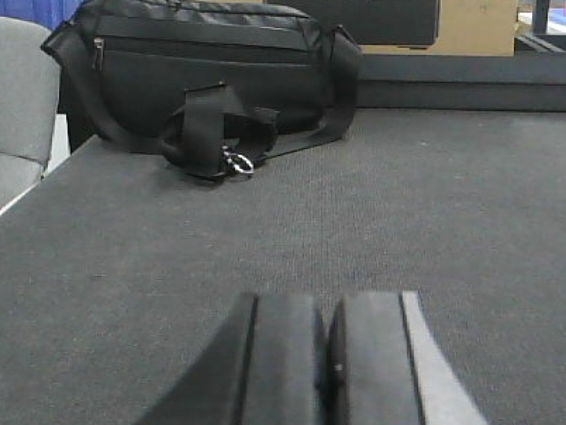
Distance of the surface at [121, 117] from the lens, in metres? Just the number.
0.791
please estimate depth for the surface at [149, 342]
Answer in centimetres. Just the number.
42.4
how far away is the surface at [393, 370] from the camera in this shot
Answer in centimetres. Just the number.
9.0
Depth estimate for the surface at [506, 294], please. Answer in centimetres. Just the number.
46.9
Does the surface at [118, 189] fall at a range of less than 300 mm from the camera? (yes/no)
No
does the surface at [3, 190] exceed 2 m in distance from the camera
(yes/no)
No
